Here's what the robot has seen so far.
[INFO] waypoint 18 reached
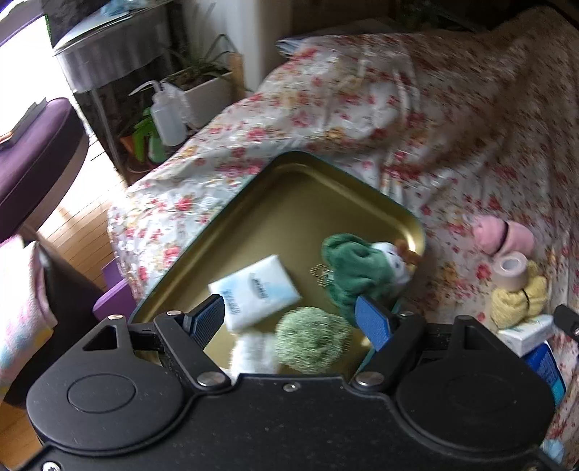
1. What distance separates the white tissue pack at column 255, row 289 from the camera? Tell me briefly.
Estimated at 24.5 cm.
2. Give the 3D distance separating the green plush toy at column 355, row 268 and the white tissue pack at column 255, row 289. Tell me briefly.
Best guess: 9.3 cm.
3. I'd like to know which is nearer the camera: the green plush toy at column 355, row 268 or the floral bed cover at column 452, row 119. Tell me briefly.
Going with the green plush toy.
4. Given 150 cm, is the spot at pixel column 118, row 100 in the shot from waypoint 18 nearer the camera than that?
yes
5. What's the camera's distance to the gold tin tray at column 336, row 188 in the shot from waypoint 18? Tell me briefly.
Estimated at 32.5 cm.
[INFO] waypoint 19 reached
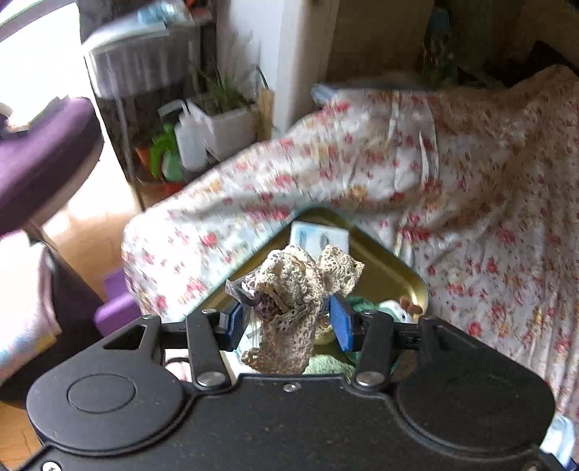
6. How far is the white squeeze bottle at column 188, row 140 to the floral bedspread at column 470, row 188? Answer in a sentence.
I'd say 55.2 cm.
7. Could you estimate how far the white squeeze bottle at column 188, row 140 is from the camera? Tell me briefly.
53.0 cm from the camera.
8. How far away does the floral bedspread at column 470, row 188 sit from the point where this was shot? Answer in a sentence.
It's roughly 35.4 cm from the lens.
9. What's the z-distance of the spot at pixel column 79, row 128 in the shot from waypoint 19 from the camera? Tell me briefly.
About 49.0 cm.
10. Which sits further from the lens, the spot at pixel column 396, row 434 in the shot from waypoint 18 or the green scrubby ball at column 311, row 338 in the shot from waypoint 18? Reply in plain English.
The green scrubby ball at column 311, row 338 in the shot from waypoint 18, I'd say.
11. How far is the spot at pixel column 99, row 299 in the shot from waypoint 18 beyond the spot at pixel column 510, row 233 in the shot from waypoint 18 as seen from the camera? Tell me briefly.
19.9 cm behind.
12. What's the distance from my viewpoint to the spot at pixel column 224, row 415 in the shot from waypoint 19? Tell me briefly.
Depth: 4.8 cm.
